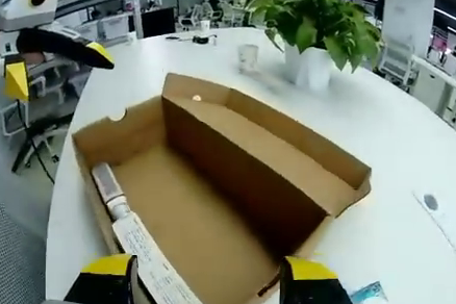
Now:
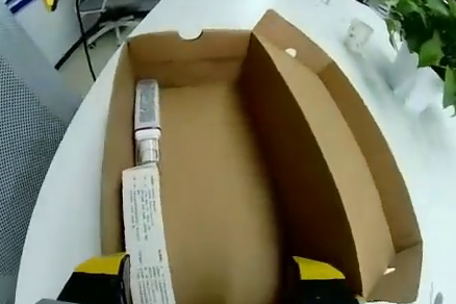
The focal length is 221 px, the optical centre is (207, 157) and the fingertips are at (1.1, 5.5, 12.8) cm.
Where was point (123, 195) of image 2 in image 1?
[119, 240]
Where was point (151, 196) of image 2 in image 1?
[140, 232]
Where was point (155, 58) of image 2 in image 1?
[98, 145]
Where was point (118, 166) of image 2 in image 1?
[108, 224]
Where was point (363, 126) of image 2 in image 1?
[280, 124]
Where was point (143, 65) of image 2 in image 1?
[90, 153]
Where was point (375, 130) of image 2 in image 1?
[290, 121]
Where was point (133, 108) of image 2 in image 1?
[97, 188]
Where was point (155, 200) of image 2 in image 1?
[144, 233]
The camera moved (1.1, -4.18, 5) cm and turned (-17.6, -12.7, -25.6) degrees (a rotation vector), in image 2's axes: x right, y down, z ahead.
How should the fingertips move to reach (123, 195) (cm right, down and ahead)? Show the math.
Match in image 1: (119, 240)
Lens distortion: large, but it has little effect on this depth
Corrected for the turn = (119, 240) rotated by (17.6, 12.7, 25.6) degrees = (163, 137)
Shift in y = 137 - 195 = -58 px
Pixels from centre = 137 - 157 = -20 px
Depth = (focal length * move down - pixels from centre * move ahead) / shift = (221 * (-4.18) - (-20) * 5) / (-58) = (-923.78 - (-100)) / (-58) = -823.78 / (-58) = 14.2 cm
Right of the camera: about -5.8 cm
Down from the camera: about 2.6 cm
From the fingertips = (right, down, depth) - fingertips = (-5.8, 2.6, 14.2) - (1.1, 5.5, 12.8) = (-6.9, -2.9, 1.4) cm
Is that point where the fingertips would close? no
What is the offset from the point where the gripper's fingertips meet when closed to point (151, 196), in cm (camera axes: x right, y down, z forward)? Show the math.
Match in image 1: (140, 232)
Lens distortion: small
Corrected for the turn = (140, 232) rotated by (17.6, 12.7, 25.6) degrees = (182, 139)
Shift in y = 139 - 196 = -57 px
Pixels from centre = 139 - 157 = -18 px
Depth = (focal length * move down - pixels from centre * move ahead) / shift = (221 * (-4.18) - (-18) * 5) / (-57) = (-923.78 - (-90)) / (-57) = -833.78 / (-57) = 14.6 cm
Right of the camera: about -3.9 cm
Down from the camera: about 2.7 cm
From the fingertips = (right, down, depth) - fingertips = (-3.9, 2.7, 14.6) - (1.1, 5.5, 12.8) = (-5.0, -2.8, 1.8) cm
Is that point where the fingertips would close? no
